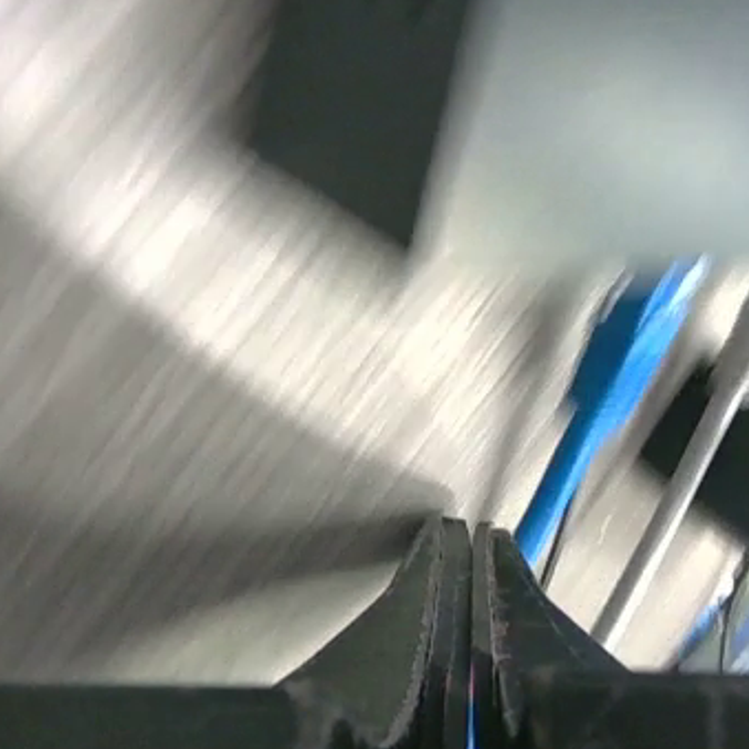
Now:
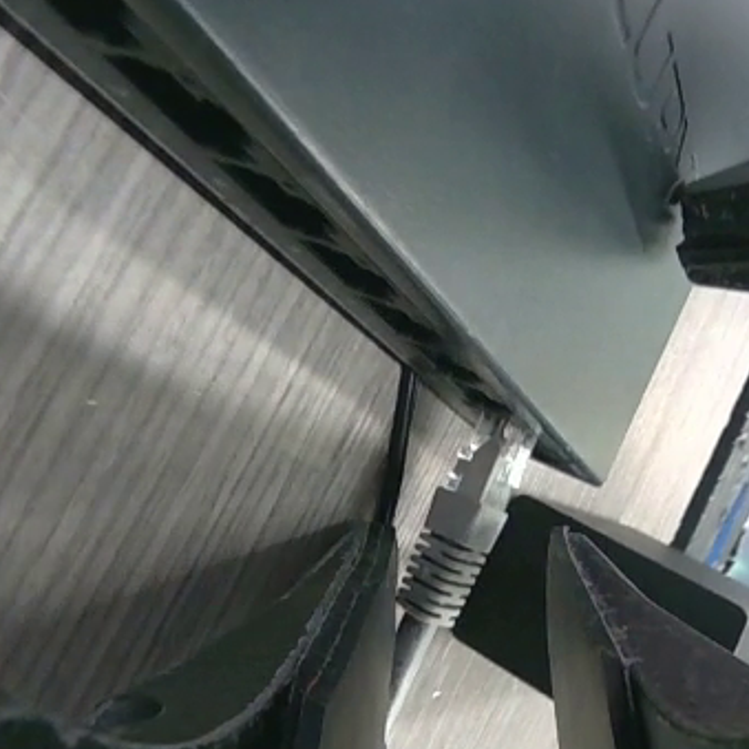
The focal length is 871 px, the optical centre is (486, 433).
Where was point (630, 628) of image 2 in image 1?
on the gripper
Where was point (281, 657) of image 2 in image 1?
on the gripper
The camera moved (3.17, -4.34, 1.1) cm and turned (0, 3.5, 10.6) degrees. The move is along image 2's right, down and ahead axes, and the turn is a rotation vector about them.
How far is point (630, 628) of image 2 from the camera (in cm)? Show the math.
Same point in image 1: it moves with the camera, so can't triangulate
Estimated depth ≈ 9.5 cm
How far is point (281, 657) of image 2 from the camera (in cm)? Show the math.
Same point in image 1: it moves with the camera, so can't triangulate
Estimated depth ≈ 8.7 cm
